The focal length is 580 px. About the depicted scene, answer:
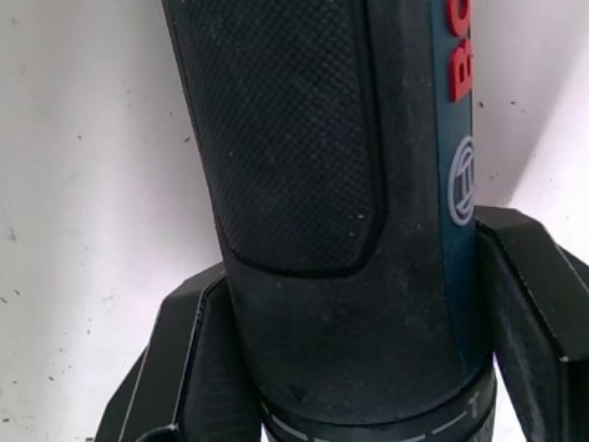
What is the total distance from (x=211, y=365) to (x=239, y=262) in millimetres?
13

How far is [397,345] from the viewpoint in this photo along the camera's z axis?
73 millimetres

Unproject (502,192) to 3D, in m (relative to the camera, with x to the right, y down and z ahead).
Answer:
(0.038, -0.005, 0.103)

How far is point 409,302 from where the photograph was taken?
0.232 ft

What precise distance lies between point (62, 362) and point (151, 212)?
1.66 inches

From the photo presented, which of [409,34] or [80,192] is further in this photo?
[80,192]

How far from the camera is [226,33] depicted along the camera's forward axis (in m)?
0.061

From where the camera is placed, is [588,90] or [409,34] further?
[588,90]

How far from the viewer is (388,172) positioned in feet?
0.210

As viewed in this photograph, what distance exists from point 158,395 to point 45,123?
0.184 ft

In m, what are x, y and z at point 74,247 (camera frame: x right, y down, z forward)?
(-0.042, 0.005, 0.111)

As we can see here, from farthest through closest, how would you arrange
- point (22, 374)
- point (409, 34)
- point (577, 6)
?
point (22, 374), point (577, 6), point (409, 34)

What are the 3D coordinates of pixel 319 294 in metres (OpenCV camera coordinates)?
(0.003, 0.009, 0.071)

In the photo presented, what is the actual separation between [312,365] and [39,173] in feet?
0.201

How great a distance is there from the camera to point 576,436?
0.209 feet

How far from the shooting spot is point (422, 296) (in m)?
0.071

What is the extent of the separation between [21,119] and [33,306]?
0.039m

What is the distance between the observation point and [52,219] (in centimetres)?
10.8

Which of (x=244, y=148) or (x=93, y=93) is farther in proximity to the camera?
(x=93, y=93)

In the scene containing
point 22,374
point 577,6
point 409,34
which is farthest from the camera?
point 22,374

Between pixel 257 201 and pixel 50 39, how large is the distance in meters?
0.050

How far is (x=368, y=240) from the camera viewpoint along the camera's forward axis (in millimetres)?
67

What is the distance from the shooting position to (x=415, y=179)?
0.213 feet
